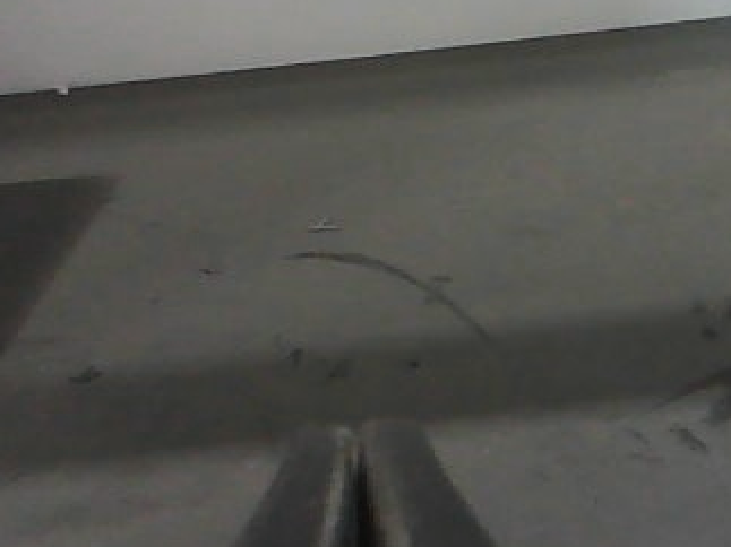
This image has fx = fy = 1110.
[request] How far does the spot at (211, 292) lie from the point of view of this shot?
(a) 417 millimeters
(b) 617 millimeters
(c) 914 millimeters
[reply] (b) 617 millimeters
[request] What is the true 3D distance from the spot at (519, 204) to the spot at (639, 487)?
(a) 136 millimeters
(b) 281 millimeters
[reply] (b) 281 millimeters
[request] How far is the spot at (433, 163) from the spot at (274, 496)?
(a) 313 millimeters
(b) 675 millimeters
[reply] (b) 675 millimeters
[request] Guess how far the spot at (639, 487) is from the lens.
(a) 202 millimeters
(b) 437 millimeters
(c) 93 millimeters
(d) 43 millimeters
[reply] (b) 437 millimeters
